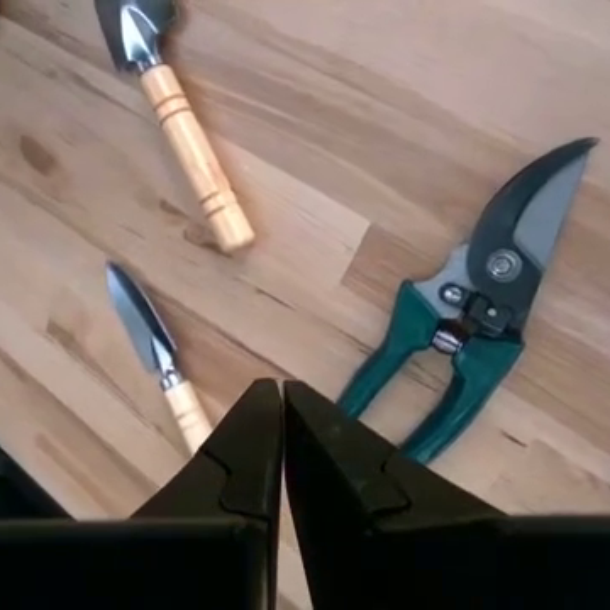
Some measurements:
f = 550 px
- Pushing it away from the image centre, which direction does the wooden-handled trowel at 129,26 go: left or right?
- Left
- Judged from the camera's view, is the sentence 'the shear at 460,312 is not on the gripper's right' false or true?
- False
- If the wooden-handled trowel at 129,26 stays put and the shear at 460,312 is nudged so they separate, which way is the shear at 460,312 nudged, right or left, as the camera sees it?
- Right
